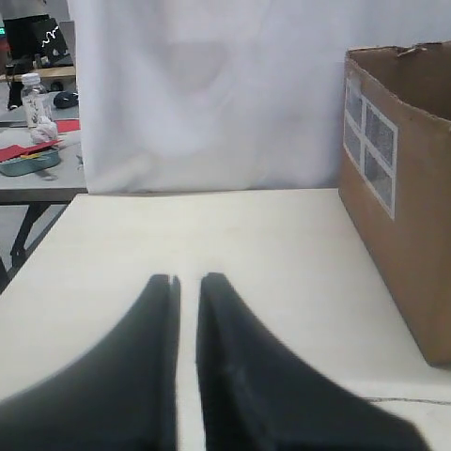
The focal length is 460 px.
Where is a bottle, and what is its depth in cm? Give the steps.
Location: (34, 94)
Opposite edges: (29, 73), (39, 118)
Apparent size = sqrt((39 - 29)^2 + (118 - 73)^2) = 46 px
Actual size ≈ 9.8 cm
Depth = focal length * actual size / apparent size = 460 * 9.8 / 46 = 98.0 cm
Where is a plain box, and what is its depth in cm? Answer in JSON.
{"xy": [417, 174], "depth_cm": 36.1}
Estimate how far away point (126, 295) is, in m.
0.482
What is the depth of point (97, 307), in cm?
46.8
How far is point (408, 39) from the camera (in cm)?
59.6
